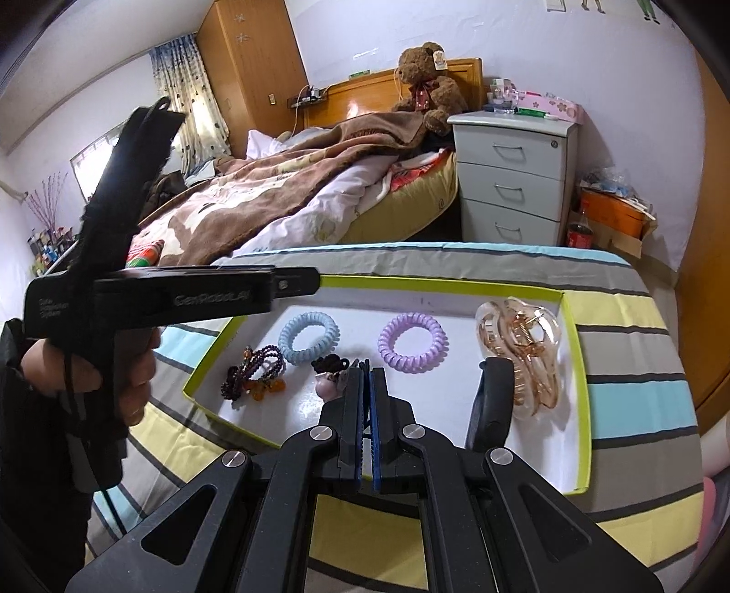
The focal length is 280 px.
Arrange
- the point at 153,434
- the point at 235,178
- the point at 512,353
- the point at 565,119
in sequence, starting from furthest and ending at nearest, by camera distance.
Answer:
1. the point at 235,178
2. the point at 565,119
3. the point at 153,434
4. the point at 512,353

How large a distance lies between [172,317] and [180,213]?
1196mm

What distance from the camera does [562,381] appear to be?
6.21 inches

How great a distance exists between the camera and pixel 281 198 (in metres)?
0.780

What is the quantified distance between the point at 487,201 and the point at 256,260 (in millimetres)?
806

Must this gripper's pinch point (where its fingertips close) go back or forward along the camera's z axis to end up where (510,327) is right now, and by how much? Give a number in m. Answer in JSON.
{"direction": "forward", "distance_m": 0.024}

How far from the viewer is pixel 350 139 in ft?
2.935

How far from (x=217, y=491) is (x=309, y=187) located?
834 mm

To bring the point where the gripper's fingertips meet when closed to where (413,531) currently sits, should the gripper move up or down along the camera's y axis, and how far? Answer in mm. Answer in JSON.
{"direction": "down", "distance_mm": 88}

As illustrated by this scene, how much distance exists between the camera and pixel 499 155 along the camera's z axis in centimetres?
71.0

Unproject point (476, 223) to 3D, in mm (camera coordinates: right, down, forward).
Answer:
(418, -306, 950)

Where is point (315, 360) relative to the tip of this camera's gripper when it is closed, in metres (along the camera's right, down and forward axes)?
(-0.036, 0.004, 0.077)

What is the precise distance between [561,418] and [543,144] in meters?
0.796

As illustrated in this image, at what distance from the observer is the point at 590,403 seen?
0.138 metres

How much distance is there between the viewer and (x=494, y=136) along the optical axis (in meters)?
0.680

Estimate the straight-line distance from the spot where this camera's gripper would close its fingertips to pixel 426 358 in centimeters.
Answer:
7.9

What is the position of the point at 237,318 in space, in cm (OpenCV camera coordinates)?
(-11.6, 1.1, 24.3)

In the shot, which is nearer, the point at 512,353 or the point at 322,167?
the point at 512,353

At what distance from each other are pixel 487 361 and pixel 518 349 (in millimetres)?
24

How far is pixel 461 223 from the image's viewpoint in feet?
3.282

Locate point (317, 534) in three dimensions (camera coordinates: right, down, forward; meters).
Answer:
(-0.027, 0.134, 0.124)

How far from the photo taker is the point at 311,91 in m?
1.530

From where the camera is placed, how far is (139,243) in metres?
1.052

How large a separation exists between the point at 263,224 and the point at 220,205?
15.18 inches

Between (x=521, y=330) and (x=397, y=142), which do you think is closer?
(x=521, y=330)

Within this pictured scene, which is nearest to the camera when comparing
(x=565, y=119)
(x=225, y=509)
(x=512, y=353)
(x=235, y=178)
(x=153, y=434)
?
(x=225, y=509)

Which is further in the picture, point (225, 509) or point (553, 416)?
point (553, 416)
